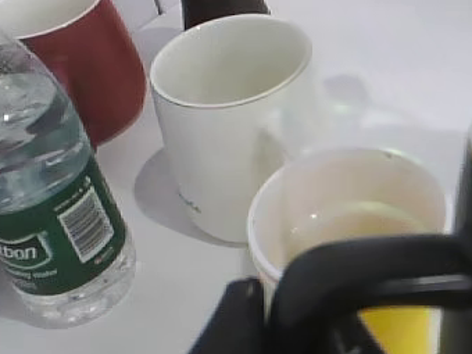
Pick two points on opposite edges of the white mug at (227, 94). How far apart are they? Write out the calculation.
Actual size ≈ 10.5 cm
Edges: (180, 190), (266, 16)
Size in the image = √((266 - 180)² + (190 - 16)²) = 194 px
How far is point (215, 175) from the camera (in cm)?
33.2
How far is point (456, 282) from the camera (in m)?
0.090
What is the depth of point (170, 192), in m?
0.399
